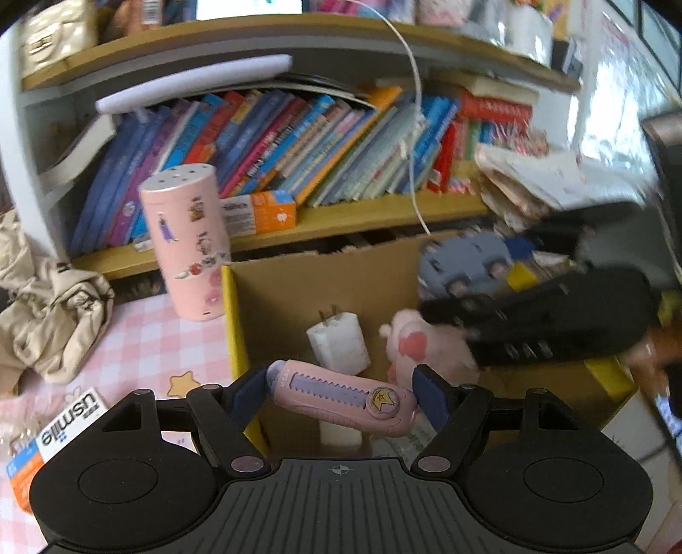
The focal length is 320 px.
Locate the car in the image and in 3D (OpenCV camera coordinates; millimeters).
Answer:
(465,264), at (75, -18, 184)

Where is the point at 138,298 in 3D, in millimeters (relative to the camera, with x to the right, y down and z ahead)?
(-284, 5, 380)

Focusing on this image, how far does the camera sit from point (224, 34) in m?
0.268

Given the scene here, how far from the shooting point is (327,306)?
0.926 ft

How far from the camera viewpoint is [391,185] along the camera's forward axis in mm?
520

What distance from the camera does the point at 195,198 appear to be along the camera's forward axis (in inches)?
10.50

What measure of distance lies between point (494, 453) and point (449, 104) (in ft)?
1.831

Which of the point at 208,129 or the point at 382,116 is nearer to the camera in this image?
the point at 208,129

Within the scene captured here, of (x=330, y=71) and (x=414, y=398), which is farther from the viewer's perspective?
(x=330, y=71)

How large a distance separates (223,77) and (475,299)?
1.026ft

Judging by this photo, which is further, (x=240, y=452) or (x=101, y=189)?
(x=101, y=189)

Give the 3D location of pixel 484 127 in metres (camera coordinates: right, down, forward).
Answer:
(0.279, -0.326, 0.516)

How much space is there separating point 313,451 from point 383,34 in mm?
485

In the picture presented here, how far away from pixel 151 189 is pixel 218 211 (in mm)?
76

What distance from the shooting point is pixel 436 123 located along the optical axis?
472 millimetres

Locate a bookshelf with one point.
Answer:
(341, 222)

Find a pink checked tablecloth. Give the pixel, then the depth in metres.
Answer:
[141, 341], 0.316 metres

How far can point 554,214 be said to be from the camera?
18.1cm

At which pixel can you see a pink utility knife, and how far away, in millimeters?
(341, 396), 136 millimeters

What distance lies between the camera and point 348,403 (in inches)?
5.27

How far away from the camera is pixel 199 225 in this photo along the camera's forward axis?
0.926 ft
